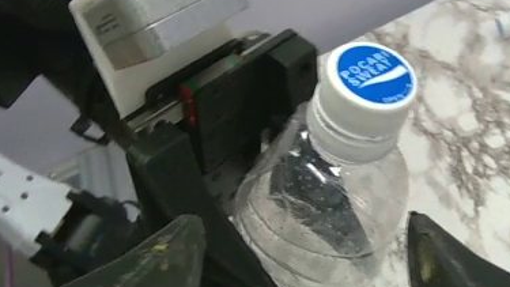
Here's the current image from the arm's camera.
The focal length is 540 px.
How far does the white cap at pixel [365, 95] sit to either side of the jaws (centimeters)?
Right 1.8cm
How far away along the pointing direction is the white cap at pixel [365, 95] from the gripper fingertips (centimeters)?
3.6cm
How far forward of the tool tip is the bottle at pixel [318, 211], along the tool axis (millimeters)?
30mm
